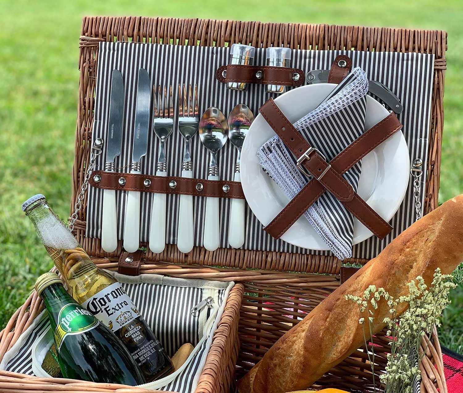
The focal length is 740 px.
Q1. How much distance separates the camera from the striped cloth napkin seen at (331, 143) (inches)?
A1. 34.1 inches

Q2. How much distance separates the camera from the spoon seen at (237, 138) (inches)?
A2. 35.0 inches

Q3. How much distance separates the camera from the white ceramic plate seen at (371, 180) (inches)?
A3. 34.5 inches

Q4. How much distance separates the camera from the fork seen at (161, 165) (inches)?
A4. 35.4 inches

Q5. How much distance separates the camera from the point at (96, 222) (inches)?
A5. 36.1 inches

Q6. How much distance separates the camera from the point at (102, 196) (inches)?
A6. 35.9 inches

